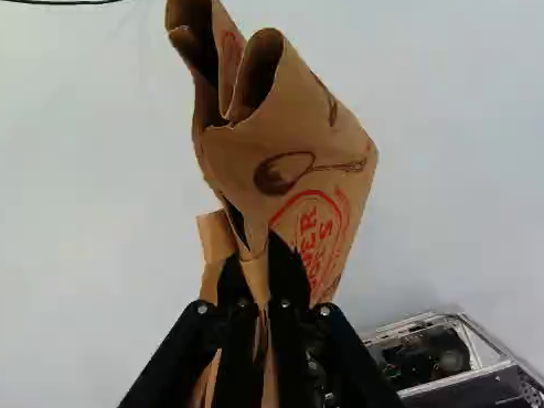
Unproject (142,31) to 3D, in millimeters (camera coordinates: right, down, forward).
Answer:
(-467, -625, 918)

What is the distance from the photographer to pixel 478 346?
731 millimetres

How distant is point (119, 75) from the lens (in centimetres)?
93.2

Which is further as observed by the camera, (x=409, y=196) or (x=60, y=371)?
(x=60, y=371)

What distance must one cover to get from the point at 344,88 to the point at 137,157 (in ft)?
2.45

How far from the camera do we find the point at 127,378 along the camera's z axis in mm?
963

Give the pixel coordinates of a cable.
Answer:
(64,2)

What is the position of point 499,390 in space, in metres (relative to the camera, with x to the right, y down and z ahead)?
(0.418, 0.344, 0.489)

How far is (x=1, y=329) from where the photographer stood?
40.83 inches

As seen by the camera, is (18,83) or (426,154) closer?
(426,154)

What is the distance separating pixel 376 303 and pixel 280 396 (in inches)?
33.33

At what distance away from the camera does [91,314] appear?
0.97m

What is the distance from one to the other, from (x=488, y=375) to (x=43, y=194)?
1432 millimetres

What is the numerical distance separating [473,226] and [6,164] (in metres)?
1.71

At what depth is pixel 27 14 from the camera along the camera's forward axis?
0.98 metres

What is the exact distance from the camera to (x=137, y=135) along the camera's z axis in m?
0.93

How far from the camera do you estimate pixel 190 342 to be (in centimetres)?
10.8

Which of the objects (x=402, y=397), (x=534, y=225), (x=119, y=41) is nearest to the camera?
(x=402, y=397)
